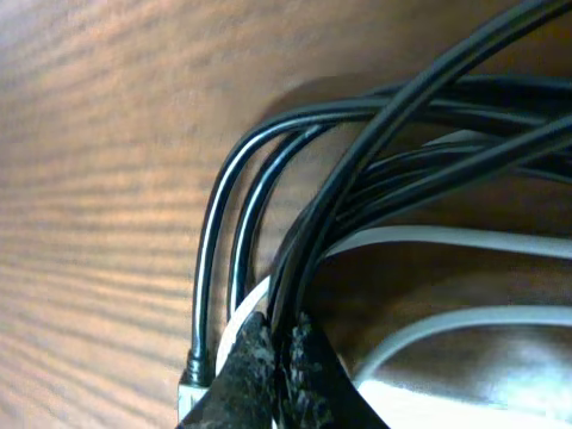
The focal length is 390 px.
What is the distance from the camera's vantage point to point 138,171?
10.9cm

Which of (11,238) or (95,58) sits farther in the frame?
(11,238)

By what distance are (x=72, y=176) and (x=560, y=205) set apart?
5.14 inches

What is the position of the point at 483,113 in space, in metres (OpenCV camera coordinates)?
(0.031, -0.016, 0.062)

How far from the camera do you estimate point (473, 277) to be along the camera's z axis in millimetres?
73

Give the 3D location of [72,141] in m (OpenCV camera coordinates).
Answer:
(-0.068, -0.023, 0.120)

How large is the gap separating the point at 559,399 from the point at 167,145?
0.101 m

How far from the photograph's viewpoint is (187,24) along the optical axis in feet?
0.291

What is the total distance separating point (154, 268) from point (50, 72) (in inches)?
2.69

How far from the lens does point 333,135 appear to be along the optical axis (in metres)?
0.079

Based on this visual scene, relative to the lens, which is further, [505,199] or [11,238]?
[11,238]

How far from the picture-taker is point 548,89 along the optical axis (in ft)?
0.194

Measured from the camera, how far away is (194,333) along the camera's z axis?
0.107m

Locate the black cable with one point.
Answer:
(339, 203)

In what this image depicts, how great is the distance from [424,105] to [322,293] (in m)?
0.046

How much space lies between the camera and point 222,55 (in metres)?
0.087

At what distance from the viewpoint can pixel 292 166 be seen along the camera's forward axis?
8.5 cm

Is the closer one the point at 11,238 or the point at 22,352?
the point at 11,238

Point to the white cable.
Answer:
(459, 236)
